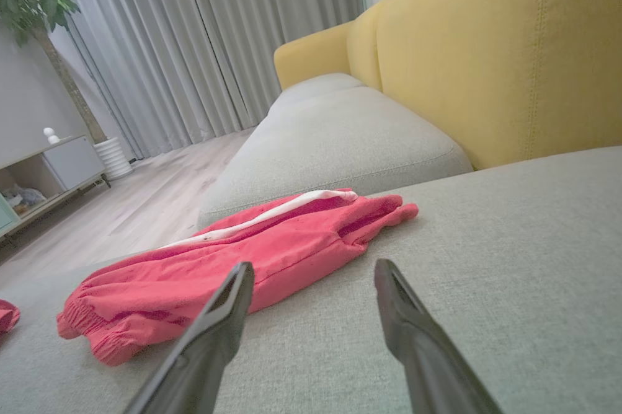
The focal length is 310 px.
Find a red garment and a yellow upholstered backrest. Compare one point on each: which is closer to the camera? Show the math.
Red garment: at (131, 308), depth ≈ 21.2 cm
Yellow upholstered backrest: at (539, 76), depth ≈ 41.8 cm
Comparison: 21.2 < 41.8
Closer: red garment
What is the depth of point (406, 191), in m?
0.352
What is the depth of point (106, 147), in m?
2.890
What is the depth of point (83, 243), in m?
1.693
